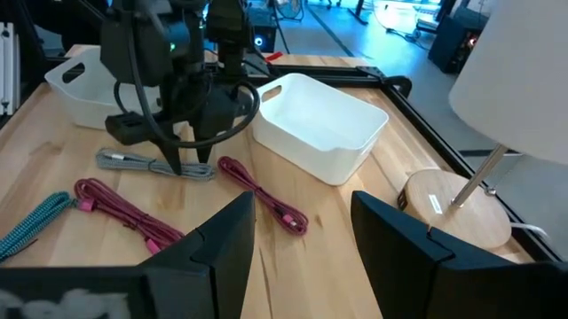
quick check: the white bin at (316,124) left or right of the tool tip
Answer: right
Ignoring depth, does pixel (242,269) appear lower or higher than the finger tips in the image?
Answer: lower
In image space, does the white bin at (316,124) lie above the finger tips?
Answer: yes
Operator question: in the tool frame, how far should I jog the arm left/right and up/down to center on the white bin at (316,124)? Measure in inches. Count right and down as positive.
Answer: 2.0, 3.0
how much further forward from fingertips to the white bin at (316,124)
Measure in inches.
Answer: 17.0
